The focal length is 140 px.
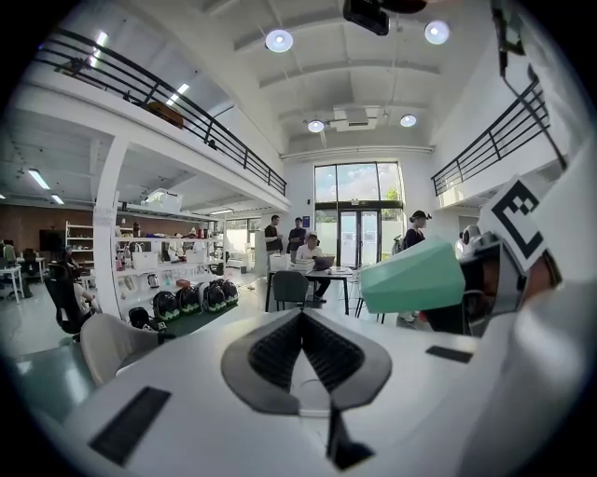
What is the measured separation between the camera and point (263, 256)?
5276 mm

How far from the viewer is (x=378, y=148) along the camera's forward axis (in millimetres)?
4314

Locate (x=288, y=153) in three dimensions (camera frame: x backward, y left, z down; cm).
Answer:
(-557.1, 41.4, -371.3)

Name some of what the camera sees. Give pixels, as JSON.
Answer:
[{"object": "cup", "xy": [416, 278]}]

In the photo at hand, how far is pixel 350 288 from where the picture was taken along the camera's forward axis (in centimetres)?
323.8

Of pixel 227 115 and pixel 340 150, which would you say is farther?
pixel 340 150

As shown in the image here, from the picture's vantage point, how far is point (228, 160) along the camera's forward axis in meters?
2.479

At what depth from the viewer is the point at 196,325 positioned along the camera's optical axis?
1425 mm

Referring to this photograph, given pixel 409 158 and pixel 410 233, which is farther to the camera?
pixel 409 158

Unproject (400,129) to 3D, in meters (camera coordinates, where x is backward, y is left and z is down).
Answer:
(-3.992, -4.016, -4.284)

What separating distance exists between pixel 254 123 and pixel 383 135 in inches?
185.63

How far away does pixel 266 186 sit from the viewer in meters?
3.922

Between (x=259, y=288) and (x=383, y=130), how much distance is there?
6972mm

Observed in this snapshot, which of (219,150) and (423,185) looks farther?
(423,185)

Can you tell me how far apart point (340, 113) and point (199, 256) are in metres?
5.401

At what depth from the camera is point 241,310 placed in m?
0.729

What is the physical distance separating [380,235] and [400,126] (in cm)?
448.0

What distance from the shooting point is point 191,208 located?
4.822 m
